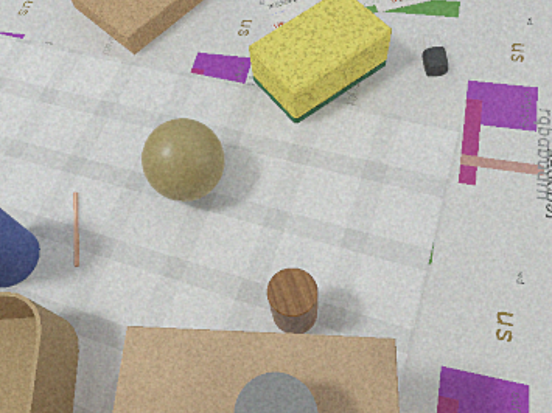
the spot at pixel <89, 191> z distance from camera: 37 centimetres
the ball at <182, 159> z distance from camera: 32 centimetres
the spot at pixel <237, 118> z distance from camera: 39 centimetres
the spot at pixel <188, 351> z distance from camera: 22 centimetres
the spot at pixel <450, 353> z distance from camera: 31 centimetres
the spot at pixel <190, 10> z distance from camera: 45 centimetres
